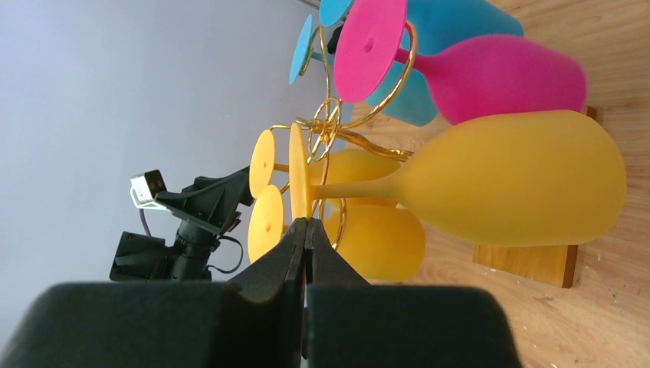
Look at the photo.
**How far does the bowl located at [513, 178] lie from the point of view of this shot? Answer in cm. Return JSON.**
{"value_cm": 14.7}

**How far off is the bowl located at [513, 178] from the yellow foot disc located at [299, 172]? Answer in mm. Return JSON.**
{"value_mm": 100}

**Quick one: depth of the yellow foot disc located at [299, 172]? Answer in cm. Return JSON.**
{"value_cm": 16.8}

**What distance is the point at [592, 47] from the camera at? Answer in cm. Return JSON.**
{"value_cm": 39.9}

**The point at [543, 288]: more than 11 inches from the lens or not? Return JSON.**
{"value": true}

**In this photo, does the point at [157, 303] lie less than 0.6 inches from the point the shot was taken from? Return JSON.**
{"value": false}

